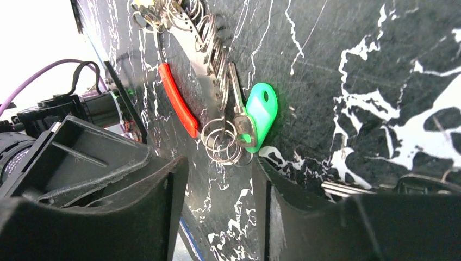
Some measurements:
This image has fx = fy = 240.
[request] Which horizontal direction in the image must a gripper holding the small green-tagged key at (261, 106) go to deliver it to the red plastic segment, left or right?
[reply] Left.
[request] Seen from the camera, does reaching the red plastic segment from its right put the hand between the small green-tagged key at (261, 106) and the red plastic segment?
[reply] Yes.
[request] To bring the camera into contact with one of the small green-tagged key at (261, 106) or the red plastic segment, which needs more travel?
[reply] The red plastic segment.
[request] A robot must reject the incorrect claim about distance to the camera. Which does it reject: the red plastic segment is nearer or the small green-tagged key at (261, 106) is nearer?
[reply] The red plastic segment is nearer.
